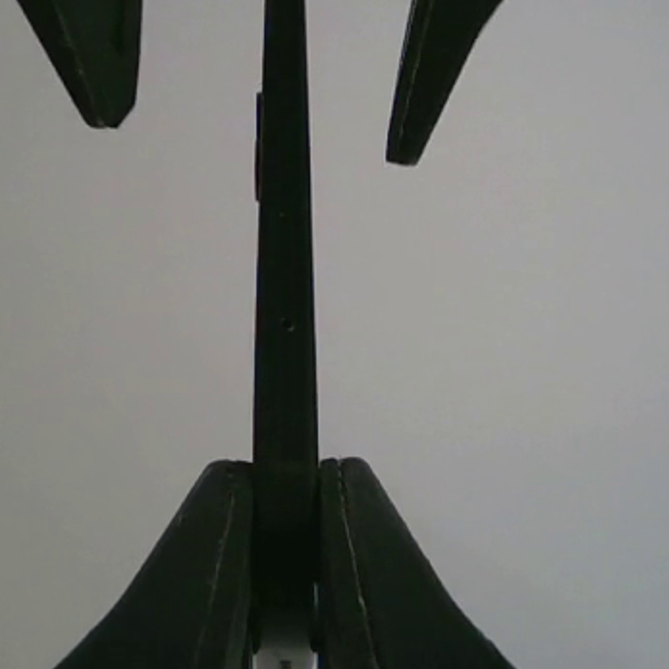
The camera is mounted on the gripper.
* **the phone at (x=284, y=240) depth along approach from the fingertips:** 21 millimetres
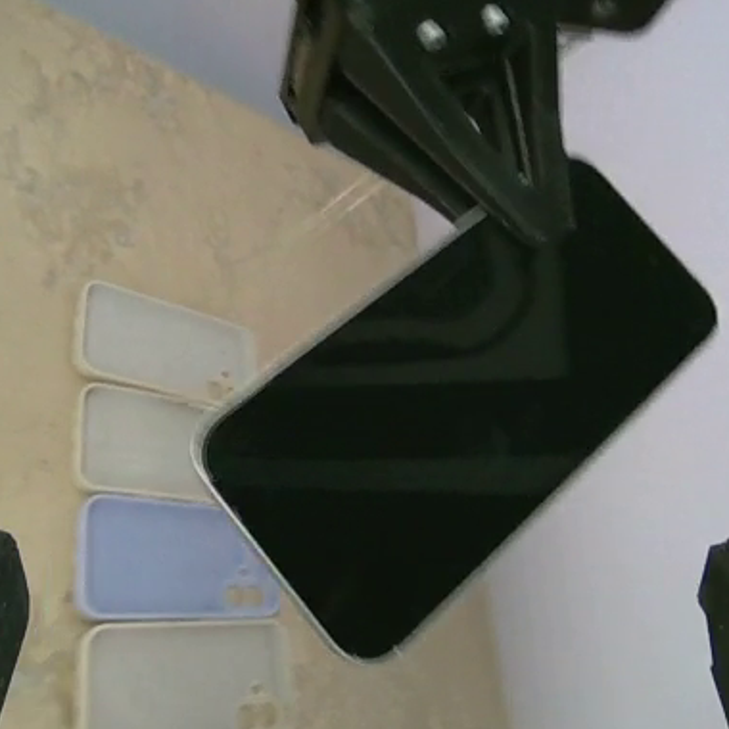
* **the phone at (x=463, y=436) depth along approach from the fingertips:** 85 millimetres
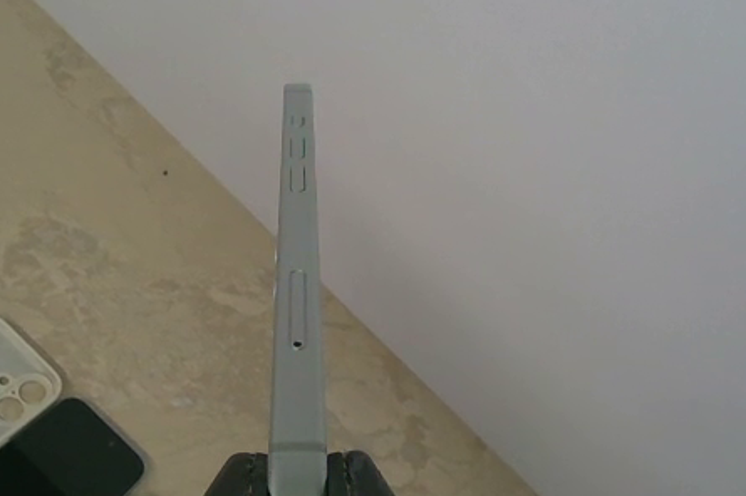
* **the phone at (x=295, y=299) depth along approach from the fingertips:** 27 millimetres
